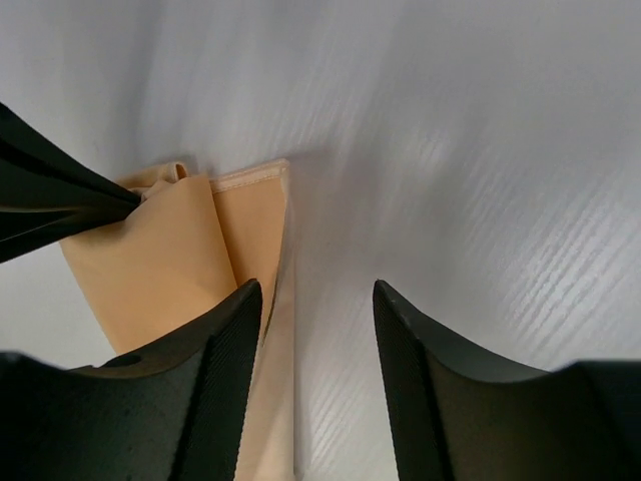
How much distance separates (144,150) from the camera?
8.00 inches

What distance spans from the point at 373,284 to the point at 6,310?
273 mm

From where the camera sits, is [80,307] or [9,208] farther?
[80,307]

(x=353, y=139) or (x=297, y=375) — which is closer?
(x=353, y=139)

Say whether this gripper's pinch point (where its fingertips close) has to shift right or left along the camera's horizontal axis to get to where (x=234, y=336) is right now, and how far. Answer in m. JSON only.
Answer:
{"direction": "left", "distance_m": 0.020}

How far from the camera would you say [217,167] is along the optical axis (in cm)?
19.0

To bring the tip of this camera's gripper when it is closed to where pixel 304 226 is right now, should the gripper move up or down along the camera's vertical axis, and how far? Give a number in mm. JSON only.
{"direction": "up", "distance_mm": 24}

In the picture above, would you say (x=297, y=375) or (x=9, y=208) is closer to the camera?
(x=9, y=208)

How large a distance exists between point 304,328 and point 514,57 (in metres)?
0.144

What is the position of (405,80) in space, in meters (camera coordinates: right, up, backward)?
(0.032, 0.062, -0.152)

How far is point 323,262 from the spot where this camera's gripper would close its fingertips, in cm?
3.4

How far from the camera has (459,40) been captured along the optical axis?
0.142 meters

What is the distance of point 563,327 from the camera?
0.152m

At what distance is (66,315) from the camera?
258mm

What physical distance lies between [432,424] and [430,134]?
0.373ft

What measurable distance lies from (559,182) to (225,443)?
0.138m

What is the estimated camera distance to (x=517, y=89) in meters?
0.139

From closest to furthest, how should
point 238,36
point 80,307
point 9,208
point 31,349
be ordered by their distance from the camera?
point 9,208
point 238,36
point 80,307
point 31,349

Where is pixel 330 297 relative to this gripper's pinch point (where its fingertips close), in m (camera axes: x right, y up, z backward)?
(0.007, -0.009, -0.036)

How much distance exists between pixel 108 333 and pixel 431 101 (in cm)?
18.9

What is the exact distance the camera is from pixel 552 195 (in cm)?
14.3

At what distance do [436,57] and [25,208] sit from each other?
0.505 feet

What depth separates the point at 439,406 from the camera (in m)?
0.065

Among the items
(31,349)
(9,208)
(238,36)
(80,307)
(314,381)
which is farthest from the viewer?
(31,349)

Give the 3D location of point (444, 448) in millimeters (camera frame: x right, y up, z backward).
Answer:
(20, -34, -64)

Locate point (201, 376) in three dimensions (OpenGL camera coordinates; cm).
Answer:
(-2.3, -2.6, -7.6)

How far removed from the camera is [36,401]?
3.8cm
